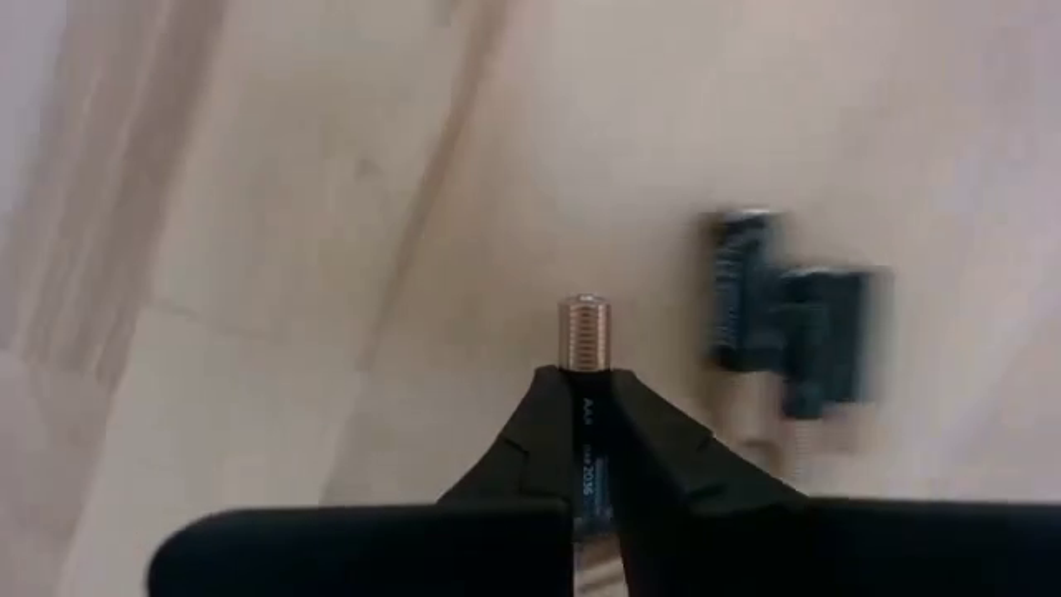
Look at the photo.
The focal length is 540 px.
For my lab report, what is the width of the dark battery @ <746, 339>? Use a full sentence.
Measured across, the dark battery @ <746, 339> comes to 1.2cm.
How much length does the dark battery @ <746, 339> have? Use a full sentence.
Judging from the image, the dark battery @ <746, 339> is about 3.4cm long.
